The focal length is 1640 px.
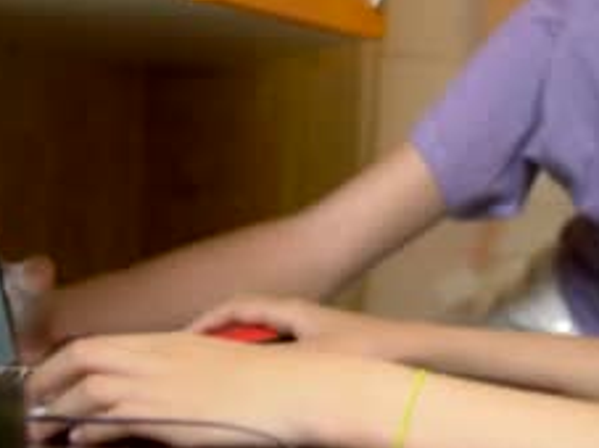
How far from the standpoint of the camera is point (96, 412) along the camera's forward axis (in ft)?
2.39

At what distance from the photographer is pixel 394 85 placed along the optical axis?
1704 mm

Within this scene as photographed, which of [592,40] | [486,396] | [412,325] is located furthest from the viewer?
[592,40]

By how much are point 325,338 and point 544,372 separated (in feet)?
0.61

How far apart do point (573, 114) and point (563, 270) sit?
0.63 ft

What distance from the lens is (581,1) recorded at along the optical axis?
4.46 ft

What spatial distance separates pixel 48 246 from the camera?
1.49 metres

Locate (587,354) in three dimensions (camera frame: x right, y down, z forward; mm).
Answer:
(189, 86, 1070)

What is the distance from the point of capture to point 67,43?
1383 mm

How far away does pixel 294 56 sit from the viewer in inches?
63.8

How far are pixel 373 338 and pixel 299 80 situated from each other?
28.2 inches

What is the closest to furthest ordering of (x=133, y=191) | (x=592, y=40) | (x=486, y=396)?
1. (x=486, y=396)
2. (x=592, y=40)
3. (x=133, y=191)

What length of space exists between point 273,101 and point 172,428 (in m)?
0.98

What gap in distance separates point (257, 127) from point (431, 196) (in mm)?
397

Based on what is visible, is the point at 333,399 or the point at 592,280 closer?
the point at 333,399

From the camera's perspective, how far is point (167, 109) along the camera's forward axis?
166 cm

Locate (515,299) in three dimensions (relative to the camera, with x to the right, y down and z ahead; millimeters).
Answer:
(195, 68, 1475)

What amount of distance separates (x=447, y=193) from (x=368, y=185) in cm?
7

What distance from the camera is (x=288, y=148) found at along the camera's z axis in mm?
1661

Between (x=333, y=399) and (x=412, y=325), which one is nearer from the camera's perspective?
(x=333, y=399)

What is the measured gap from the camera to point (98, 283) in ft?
4.00

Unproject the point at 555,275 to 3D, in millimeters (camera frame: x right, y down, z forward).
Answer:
(230, 47, 1467)

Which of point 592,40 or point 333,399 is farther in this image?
point 592,40
